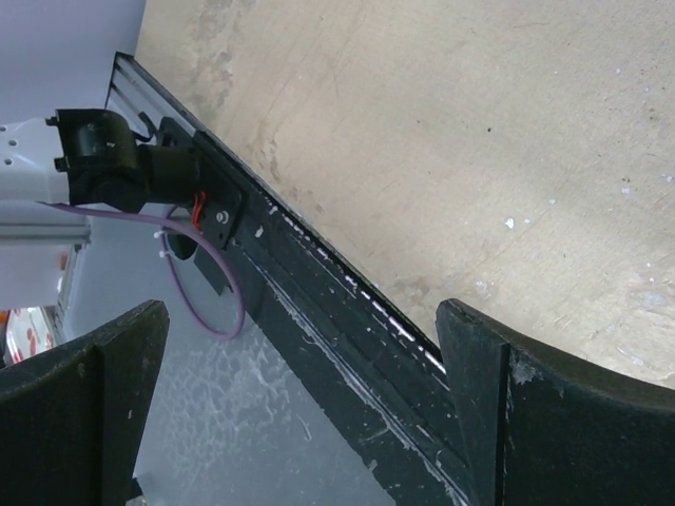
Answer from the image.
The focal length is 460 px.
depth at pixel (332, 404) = 37.8 cm
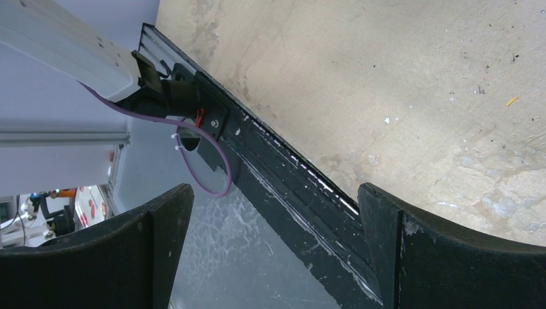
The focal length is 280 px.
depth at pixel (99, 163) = 97.4 cm
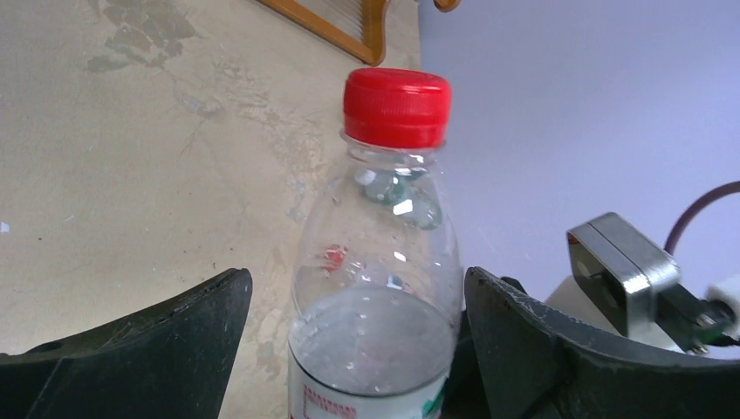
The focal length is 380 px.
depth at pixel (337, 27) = 56.6 cm
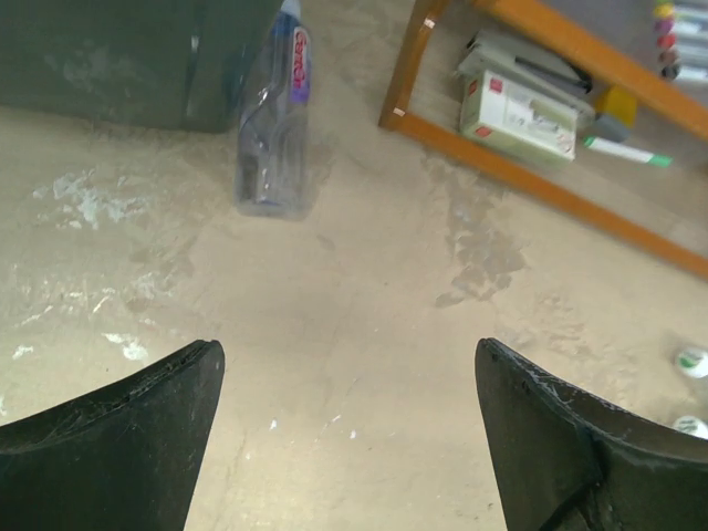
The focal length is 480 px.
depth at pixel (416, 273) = 45.3 cm
